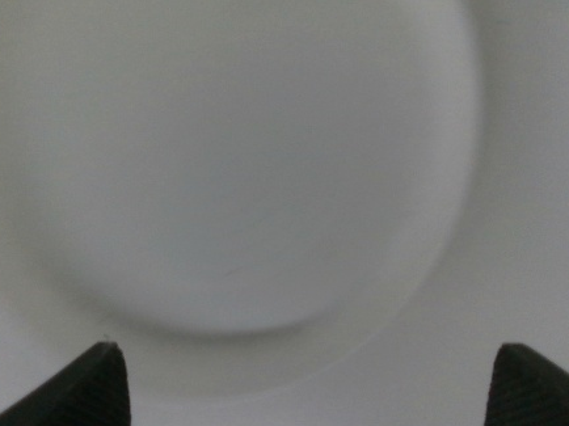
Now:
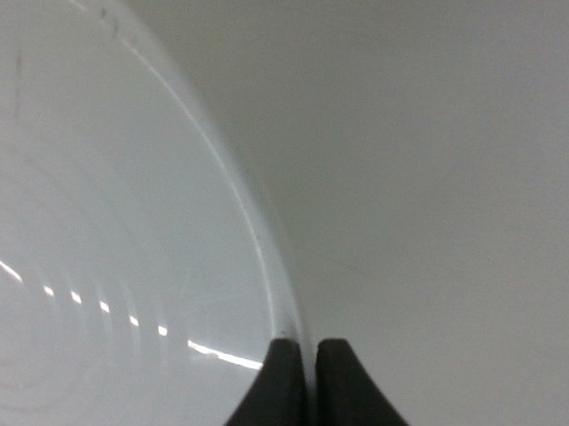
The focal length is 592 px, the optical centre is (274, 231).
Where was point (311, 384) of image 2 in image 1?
on the gripper
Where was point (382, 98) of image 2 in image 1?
out of view
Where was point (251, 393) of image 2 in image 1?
on the gripper
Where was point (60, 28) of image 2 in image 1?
out of view
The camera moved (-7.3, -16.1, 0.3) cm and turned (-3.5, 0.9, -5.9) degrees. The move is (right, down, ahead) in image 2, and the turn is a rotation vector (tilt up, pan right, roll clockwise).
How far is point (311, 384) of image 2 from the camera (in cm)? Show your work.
In image 1: it moves with the camera, so can't triangulate
Depth ≈ 11.3 cm
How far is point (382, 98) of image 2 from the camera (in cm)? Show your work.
In image 1: out of view, so can't triangulate
Depth ≈ 20.0 cm
